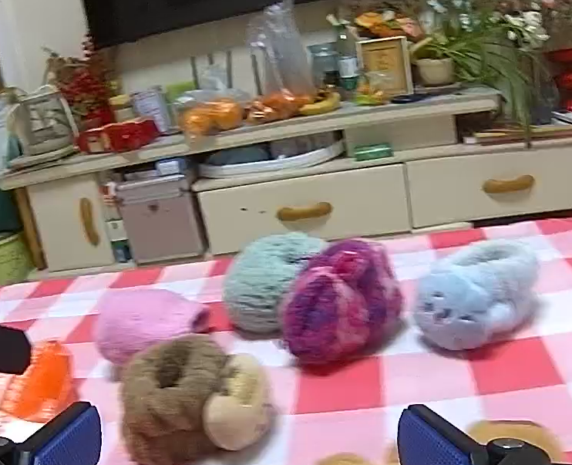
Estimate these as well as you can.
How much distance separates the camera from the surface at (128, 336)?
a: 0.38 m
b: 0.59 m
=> a
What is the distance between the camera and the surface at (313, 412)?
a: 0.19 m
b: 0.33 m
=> b
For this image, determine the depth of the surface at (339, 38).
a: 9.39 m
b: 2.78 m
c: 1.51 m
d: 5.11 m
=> c
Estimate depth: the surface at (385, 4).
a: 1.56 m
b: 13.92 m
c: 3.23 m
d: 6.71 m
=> a
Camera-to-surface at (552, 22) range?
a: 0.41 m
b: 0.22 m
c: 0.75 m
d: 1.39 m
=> d
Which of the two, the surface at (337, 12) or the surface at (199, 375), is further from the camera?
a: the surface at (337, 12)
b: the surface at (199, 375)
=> a
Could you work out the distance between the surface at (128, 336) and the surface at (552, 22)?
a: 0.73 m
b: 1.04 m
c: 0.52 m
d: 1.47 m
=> d
